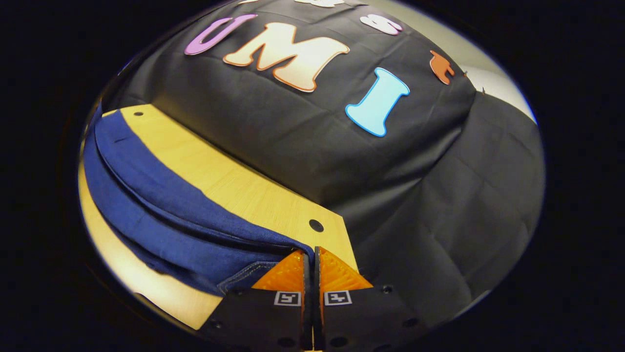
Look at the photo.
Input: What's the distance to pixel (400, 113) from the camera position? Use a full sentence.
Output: The z-distance from the camera to pixel (400, 113) is 414 mm.
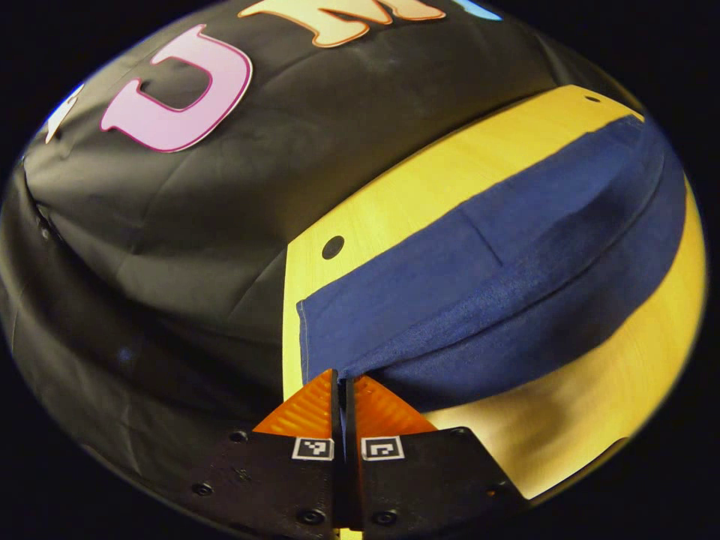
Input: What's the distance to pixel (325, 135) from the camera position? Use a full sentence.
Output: The z-distance from the camera to pixel (325, 135) is 379 mm.
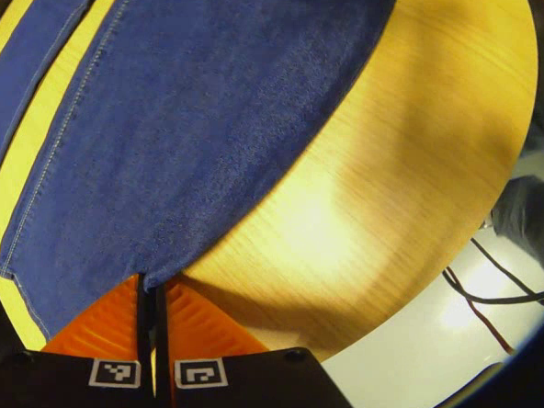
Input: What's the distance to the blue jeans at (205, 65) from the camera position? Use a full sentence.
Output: The z-distance from the camera to the blue jeans at (205, 65) is 132 mm.
